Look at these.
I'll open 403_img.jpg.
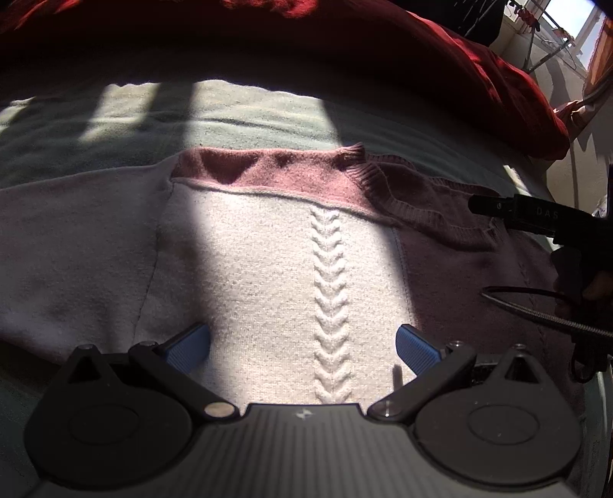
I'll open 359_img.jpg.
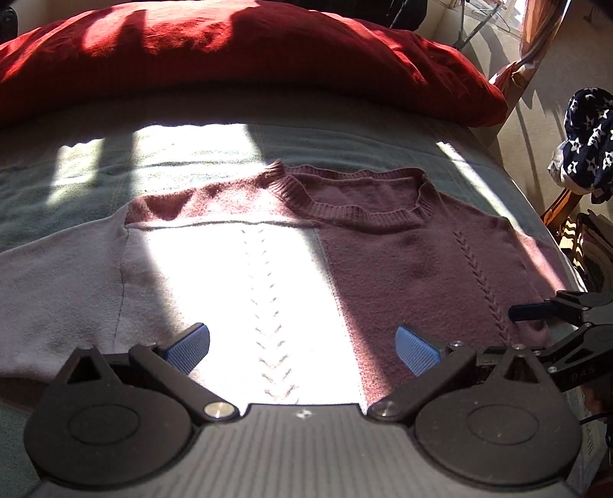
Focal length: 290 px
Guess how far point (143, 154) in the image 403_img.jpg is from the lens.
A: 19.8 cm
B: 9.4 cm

A

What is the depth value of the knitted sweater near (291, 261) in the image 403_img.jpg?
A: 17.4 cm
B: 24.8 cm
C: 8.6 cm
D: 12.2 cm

A

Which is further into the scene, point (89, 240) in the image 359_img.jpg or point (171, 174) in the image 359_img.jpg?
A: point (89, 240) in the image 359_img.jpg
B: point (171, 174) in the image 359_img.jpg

B

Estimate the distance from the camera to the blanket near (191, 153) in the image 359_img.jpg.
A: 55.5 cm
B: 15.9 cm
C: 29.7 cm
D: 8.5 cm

C

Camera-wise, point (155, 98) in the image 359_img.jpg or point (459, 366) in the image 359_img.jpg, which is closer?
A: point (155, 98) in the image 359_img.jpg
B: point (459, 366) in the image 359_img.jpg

B

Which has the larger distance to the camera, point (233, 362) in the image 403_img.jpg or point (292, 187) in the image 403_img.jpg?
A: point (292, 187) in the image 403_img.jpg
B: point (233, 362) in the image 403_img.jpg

A

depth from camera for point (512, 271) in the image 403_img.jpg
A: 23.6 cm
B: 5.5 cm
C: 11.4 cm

A

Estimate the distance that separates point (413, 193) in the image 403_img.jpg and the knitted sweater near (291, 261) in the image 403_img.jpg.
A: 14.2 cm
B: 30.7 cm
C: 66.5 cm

A

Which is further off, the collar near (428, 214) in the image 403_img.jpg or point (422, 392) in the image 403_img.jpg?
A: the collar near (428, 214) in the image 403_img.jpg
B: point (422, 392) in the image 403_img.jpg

A

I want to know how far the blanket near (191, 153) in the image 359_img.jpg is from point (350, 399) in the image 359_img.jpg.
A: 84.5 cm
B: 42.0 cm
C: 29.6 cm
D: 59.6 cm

C

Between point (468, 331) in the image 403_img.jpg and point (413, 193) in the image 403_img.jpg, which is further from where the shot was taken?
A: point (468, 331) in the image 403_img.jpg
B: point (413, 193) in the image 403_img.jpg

B

